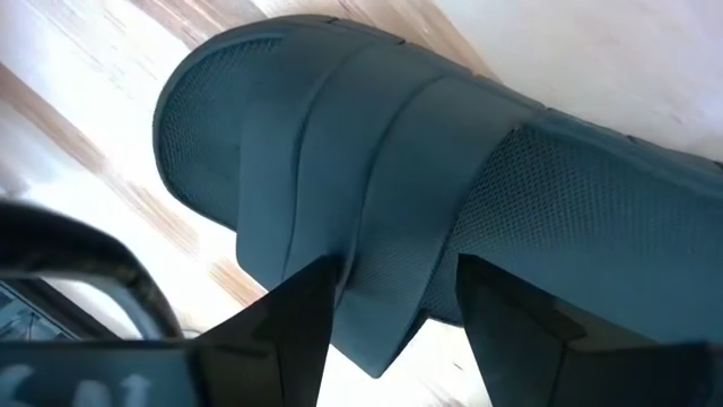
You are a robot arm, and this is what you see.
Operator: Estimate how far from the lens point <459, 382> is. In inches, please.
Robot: Roughly 8.6 in.
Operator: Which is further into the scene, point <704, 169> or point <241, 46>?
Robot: Point <241, 46>.
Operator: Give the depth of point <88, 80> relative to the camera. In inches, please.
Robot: Roughly 6.9 in.
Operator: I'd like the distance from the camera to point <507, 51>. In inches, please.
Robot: Roughly 4.4 in.
